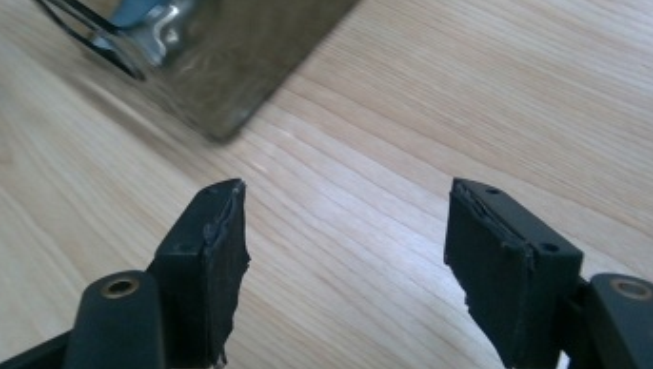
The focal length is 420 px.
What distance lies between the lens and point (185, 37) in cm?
15.8

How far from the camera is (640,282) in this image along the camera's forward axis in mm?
68

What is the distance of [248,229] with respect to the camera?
178 millimetres

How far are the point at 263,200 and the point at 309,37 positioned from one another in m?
0.09

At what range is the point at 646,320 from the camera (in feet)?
0.20

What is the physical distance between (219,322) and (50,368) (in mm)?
27

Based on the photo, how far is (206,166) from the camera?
20.0 centimetres

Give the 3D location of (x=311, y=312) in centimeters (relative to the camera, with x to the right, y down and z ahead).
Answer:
(-0.6, 4.9, 15.8)

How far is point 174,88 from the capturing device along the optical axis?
0.17 m

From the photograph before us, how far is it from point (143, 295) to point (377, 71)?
166mm

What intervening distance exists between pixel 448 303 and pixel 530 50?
0.12 m

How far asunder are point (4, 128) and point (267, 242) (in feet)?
0.66

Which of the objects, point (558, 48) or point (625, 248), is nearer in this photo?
point (625, 248)

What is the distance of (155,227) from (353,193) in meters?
0.09

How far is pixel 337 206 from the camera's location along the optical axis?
0.17 metres

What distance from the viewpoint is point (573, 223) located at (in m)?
0.15

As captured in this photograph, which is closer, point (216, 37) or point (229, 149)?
point (216, 37)

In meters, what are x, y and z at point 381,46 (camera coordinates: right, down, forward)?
(0.027, -0.069, 0.209)

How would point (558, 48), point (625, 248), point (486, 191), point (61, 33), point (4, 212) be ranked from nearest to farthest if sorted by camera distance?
point (486, 191) < point (625, 248) < point (558, 48) < point (4, 212) < point (61, 33)

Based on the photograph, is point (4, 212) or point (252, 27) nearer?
point (252, 27)

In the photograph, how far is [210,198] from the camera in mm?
90

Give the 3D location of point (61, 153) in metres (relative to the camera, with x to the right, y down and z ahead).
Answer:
(-0.150, -0.018, 0.227)

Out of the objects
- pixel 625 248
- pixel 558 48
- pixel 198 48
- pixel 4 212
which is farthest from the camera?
pixel 4 212
